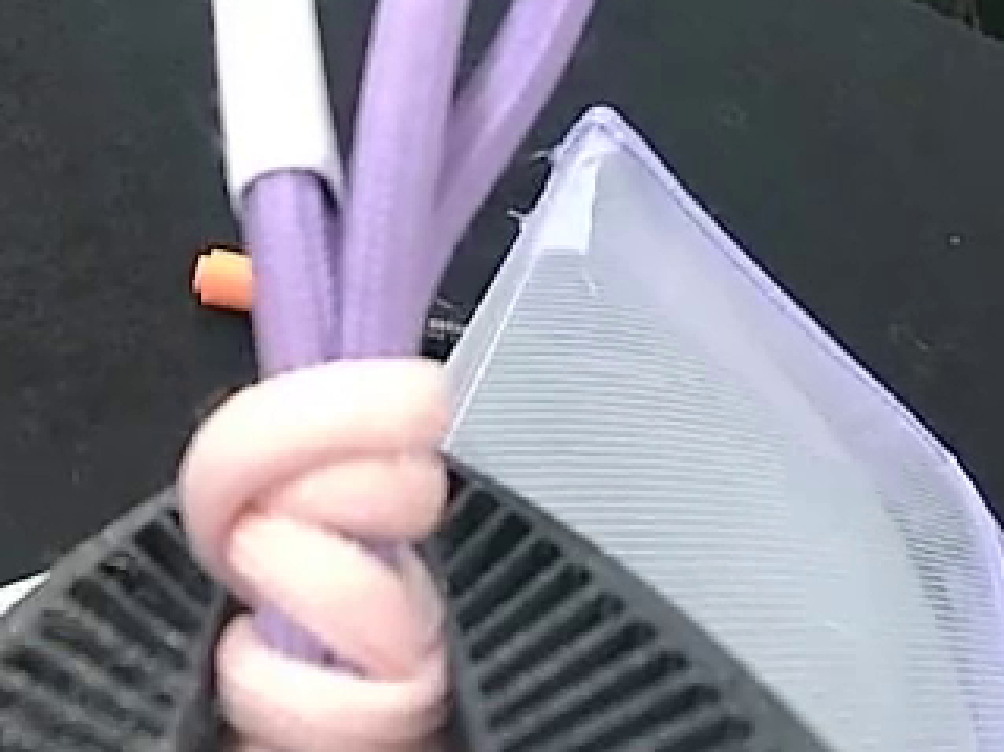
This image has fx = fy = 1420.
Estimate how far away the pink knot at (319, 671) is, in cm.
10.0
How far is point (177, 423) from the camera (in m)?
0.279
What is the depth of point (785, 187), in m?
0.367
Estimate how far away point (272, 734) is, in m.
0.101
